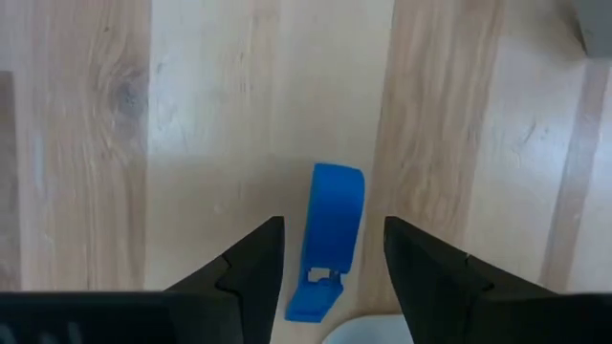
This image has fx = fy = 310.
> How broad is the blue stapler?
1.9cm.
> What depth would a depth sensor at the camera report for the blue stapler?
11.1cm.
